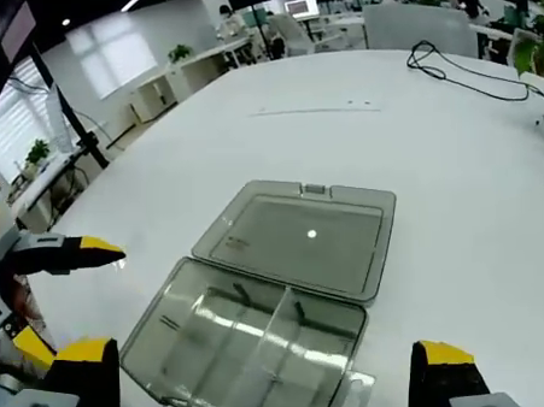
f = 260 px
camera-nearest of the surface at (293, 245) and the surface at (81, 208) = the surface at (293, 245)
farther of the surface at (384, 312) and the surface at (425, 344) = the surface at (384, 312)
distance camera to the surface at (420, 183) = 255 mm
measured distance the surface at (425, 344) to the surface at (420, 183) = 219 mm
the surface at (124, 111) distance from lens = 4037 mm
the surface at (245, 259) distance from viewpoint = 214 mm
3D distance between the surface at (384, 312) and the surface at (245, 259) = 124 mm
